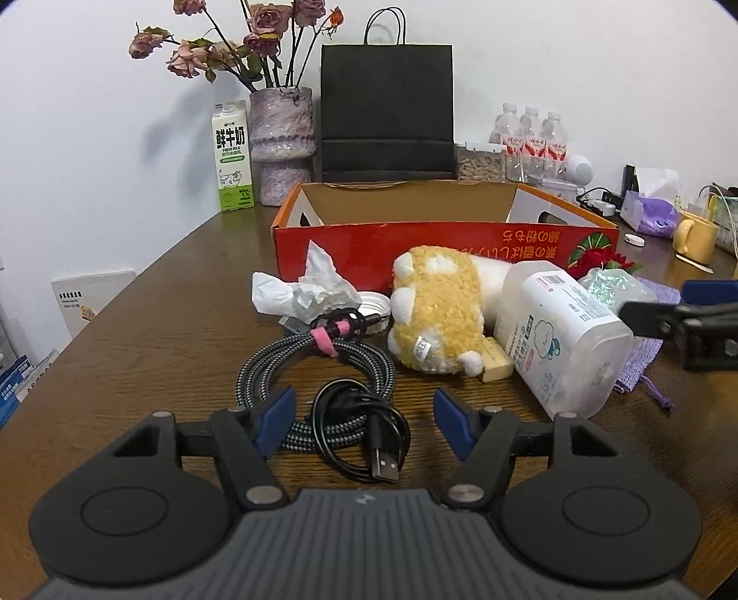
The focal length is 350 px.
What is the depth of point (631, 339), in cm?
13.7
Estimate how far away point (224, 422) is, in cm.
9.0
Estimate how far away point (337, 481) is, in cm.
14.6
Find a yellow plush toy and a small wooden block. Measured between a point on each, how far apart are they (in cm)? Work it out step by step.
Yellow plush toy: pixel (439, 301), depth ≈ 18.9 cm
Small wooden block: pixel (498, 365), depth ≈ 19.7 cm
Gap in the image plane ≈ 5.5 cm
Depth gap = 19.7 - 18.9 = 0.8 cm
Distance = √(gap in the image plane² + depth gap²) = √(5.5² + 0.8²) = 5.6 cm
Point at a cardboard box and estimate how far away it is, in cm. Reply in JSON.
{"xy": [365, 225], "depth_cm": 24.7}
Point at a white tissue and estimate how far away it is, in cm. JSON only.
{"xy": [321, 290], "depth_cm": 22.2}
